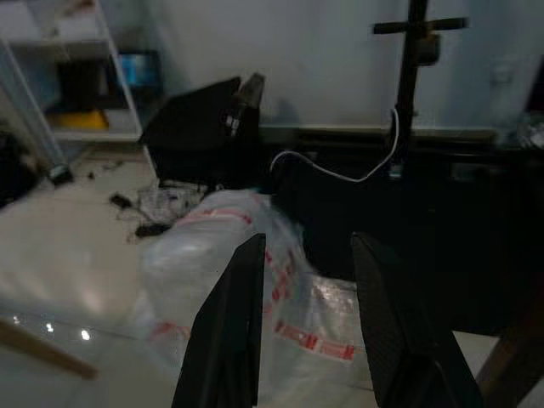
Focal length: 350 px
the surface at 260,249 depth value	97 mm.
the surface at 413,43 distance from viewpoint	1085 mm.
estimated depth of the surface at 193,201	1393 mm.
